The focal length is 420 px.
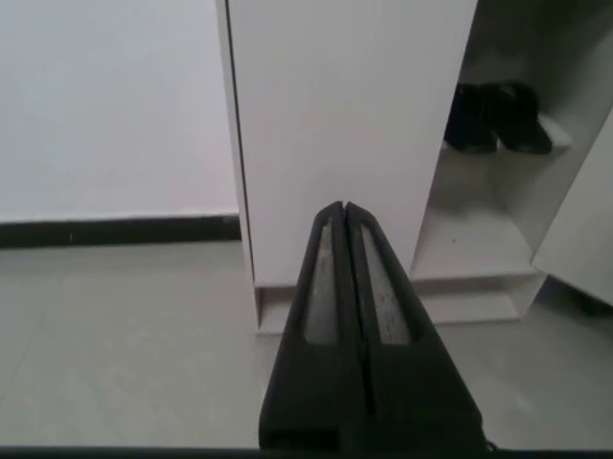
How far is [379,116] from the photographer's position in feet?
1.580

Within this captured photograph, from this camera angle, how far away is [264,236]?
58.3cm

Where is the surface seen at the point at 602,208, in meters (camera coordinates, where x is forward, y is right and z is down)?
(0.597, 0.429, -0.031)

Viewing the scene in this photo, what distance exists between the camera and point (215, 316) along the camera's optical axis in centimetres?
79.7

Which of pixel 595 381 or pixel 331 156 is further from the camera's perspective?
pixel 595 381

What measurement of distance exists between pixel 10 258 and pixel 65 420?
41.8 cm

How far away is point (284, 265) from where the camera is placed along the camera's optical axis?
0.622m

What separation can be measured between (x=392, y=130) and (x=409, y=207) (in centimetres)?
12.1

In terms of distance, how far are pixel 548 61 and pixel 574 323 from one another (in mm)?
489

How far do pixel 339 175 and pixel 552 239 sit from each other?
15.11 inches

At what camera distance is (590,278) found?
2.160 feet

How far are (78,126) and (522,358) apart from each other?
35.90 inches

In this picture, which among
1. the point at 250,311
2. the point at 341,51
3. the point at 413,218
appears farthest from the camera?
the point at 250,311

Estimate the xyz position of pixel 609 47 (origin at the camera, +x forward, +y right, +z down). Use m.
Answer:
(0.554, 0.407, -0.245)

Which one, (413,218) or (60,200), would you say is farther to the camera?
(60,200)

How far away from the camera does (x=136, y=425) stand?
2.166 ft

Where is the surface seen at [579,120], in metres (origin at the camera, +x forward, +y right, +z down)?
(0.616, 0.407, -0.163)

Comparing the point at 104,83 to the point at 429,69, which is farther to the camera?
the point at 104,83

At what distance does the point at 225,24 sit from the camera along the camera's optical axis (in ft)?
1.316

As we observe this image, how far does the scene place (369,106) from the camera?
47.3cm

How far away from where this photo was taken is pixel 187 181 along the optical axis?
2.797 feet

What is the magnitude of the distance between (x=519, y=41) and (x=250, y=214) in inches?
22.93

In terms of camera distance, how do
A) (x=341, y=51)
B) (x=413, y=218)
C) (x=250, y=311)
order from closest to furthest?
1. (x=341, y=51)
2. (x=413, y=218)
3. (x=250, y=311)
